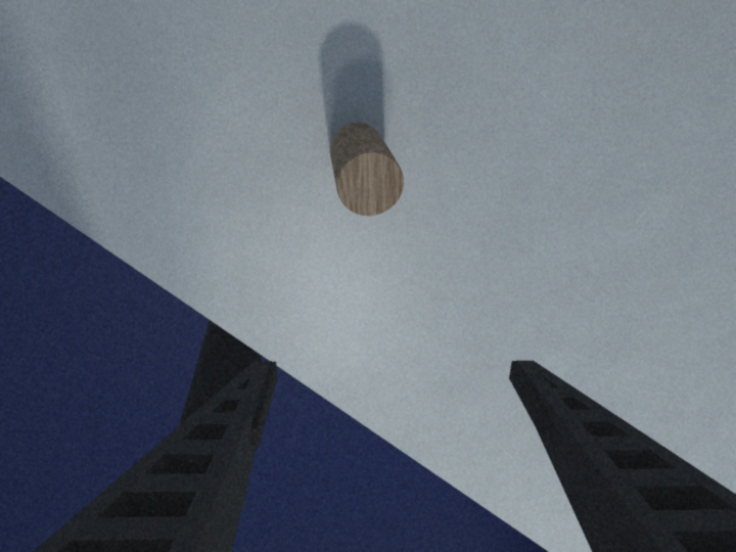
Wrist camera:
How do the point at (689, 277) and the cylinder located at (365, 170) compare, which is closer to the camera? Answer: cylinder located at (365, 170)
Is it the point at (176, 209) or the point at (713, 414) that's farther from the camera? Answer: point at (713, 414)
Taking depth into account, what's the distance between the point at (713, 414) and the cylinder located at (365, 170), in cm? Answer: 56.7
